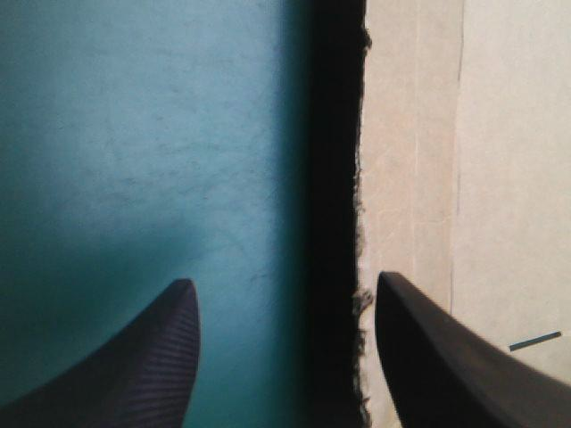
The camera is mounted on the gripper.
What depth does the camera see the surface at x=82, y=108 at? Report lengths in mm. 156 millimetres
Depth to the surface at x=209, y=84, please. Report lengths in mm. 178 millimetres
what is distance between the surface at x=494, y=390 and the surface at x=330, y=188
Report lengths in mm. 139 millimetres
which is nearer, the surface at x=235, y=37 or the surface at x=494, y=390 The surface at x=494, y=390
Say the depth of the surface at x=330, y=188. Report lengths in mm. 202 millimetres
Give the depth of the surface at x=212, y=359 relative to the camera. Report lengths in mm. 181 millimetres
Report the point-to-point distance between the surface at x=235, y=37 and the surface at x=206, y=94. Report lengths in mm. 28 millimetres
